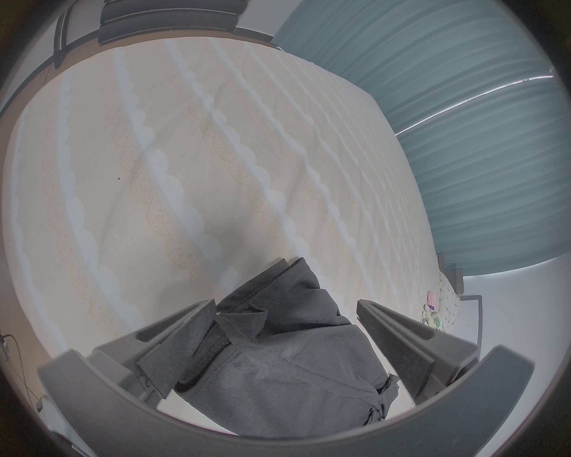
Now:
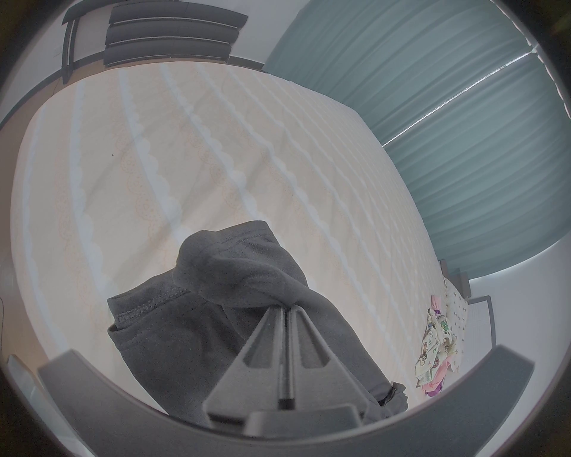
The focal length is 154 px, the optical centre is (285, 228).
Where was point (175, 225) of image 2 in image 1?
[218, 268]
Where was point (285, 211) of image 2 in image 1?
[321, 232]
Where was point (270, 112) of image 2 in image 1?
[298, 104]
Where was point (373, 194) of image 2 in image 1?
[390, 196]
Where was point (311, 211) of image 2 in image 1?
[342, 227]
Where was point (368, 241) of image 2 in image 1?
[384, 249]
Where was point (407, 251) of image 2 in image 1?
[413, 252]
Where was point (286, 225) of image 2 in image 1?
[321, 248]
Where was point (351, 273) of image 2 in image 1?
[369, 284]
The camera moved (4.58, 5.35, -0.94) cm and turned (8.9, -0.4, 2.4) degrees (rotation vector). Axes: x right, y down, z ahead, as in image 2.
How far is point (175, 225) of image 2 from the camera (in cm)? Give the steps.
Match in image 1: (218, 268)
Lens distortion: too large to triangulate
Depth ≈ 11.6 cm
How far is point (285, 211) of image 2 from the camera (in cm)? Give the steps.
Match in image 1: (321, 232)
Lens distortion: small
Corrected for the turn = (321, 232) rotated by (-8.9, 0.4, -2.4) degrees = (323, 255)
Disparity in y = 255 − 211 = 44 px
Pixels from centre = 255 − 228 = 27 px
Depth = (focal length × move down − pixels from centre × move ahead) / disparity = (154 × 5.35 − 27 × (-0.94)) / 44 = (823.9 − (-25.38)) / 44 = 849.28 / 44 = 19.3 cm
